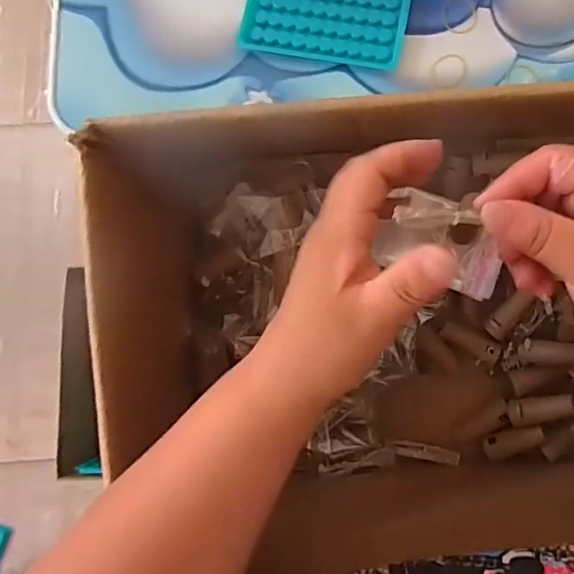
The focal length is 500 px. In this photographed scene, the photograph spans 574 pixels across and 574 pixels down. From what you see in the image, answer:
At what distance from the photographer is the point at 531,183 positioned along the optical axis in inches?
8.38

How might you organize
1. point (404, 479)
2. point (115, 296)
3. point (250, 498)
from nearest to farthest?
1. point (250, 498)
2. point (115, 296)
3. point (404, 479)

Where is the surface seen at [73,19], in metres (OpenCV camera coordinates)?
(-0.169, -0.225, 0.443)

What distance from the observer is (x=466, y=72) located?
0.37 metres

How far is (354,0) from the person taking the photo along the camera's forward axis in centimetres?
39.8

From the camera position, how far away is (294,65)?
40.5 centimetres

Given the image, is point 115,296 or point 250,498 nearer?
point 250,498

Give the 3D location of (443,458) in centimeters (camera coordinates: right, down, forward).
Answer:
(13.2, 13.8, 41.3)

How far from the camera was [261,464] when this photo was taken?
26.5 cm

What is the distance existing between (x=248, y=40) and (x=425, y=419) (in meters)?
0.34

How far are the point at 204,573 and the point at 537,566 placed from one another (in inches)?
6.27

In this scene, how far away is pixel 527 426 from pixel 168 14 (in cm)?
45.2

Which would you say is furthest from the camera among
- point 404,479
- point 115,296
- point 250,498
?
point 404,479

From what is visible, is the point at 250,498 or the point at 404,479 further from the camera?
the point at 404,479

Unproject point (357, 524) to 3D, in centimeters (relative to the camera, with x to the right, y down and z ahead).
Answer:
(5.5, 16.0, 36.6)

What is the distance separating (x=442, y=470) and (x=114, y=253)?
0.969 ft

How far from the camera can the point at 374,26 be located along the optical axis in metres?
0.39

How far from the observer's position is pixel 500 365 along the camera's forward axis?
39.4 cm

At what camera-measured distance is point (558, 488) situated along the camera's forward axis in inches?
14.39

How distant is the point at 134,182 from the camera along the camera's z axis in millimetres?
341

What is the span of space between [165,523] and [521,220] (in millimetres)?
210

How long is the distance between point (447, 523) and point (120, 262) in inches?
11.14
